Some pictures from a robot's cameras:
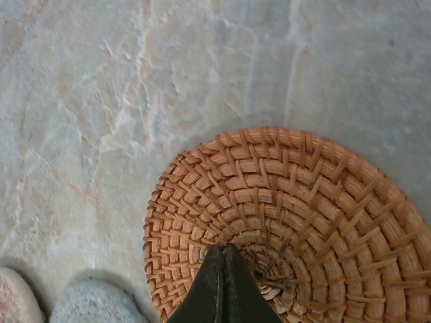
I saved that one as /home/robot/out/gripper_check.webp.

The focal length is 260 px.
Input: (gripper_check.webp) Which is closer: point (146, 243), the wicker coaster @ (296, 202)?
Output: the wicker coaster @ (296, 202)
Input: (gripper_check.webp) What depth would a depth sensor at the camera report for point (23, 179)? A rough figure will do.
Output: 0.17 m
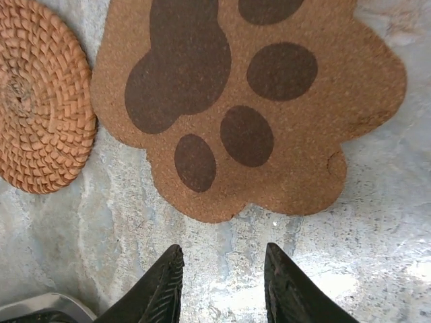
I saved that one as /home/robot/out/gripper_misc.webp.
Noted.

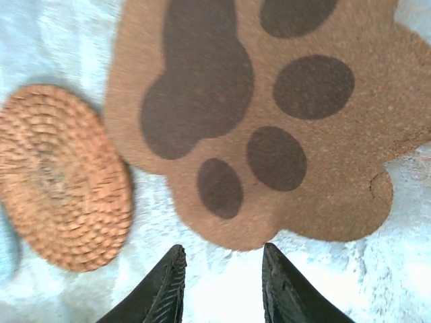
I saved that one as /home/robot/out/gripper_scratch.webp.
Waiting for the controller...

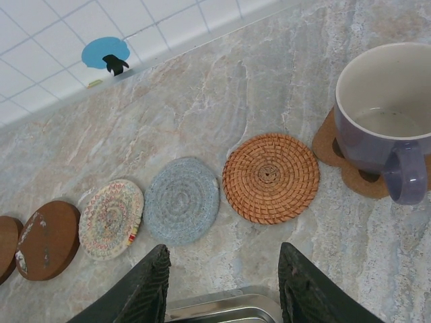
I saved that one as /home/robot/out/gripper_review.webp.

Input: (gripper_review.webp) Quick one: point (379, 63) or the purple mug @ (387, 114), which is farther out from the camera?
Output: the purple mug @ (387, 114)
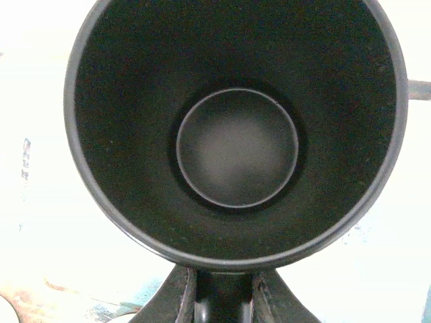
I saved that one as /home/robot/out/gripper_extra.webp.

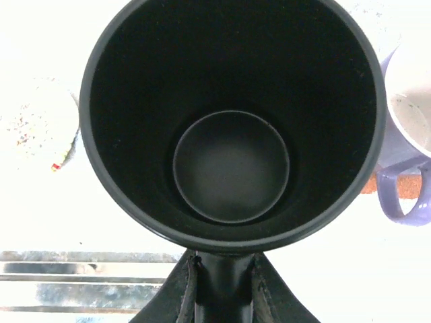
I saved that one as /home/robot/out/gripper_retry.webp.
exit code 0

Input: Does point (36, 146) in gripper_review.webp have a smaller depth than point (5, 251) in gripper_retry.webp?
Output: no
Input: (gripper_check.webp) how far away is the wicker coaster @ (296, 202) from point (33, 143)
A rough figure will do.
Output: 0.16 m
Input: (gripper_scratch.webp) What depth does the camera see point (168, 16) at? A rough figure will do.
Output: 0.10 m
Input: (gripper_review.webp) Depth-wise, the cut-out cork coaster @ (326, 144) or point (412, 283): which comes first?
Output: point (412, 283)
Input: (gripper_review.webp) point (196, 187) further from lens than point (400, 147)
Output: yes
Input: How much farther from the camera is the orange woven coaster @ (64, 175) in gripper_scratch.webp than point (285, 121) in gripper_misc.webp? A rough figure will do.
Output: 0.04 m
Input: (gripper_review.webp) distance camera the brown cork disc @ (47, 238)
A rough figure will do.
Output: 0.36 m
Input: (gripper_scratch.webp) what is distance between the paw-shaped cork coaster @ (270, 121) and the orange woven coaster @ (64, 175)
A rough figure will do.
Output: 0.11 m
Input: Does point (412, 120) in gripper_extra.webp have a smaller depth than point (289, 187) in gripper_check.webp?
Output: no
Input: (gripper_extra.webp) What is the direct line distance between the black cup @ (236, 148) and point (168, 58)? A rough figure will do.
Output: 0.05 m
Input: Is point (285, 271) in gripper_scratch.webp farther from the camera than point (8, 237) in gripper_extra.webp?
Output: no
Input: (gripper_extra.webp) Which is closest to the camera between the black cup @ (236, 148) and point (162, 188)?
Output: point (162, 188)
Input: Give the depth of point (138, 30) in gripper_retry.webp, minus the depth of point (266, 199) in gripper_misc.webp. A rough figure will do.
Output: -0.03 m
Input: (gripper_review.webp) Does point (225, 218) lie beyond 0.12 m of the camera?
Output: yes
